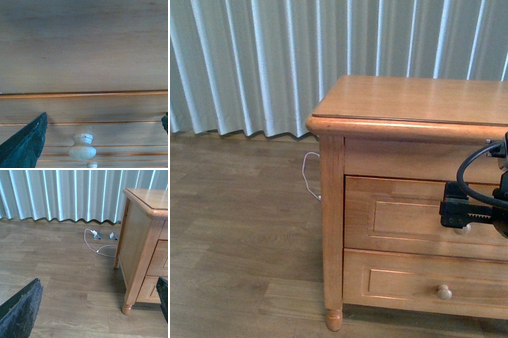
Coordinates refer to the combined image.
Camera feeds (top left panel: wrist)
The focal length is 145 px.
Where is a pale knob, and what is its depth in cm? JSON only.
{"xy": [82, 148], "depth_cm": 12.3}
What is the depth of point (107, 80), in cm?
7.4
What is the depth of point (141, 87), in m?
0.078
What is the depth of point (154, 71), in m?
0.069
